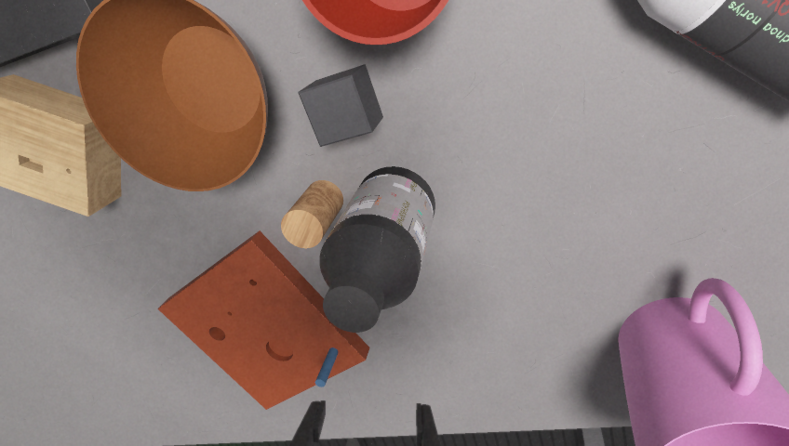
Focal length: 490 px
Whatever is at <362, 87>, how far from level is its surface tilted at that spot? about 90 degrees
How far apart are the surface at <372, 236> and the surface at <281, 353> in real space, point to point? about 23 cm
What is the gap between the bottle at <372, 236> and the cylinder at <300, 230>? about 1 cm
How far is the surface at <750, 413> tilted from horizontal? about 88 degrees
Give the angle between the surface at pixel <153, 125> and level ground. about 62 degrees
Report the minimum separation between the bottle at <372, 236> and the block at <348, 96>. about 3 cm
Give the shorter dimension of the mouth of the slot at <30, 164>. about 1 cm
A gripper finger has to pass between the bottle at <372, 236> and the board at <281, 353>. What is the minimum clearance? about 8 cm
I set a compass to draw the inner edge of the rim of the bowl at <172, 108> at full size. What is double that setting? about 12 cm
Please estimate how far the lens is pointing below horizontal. about 60 degrees
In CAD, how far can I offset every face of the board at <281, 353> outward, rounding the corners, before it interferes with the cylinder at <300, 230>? about 5 cm
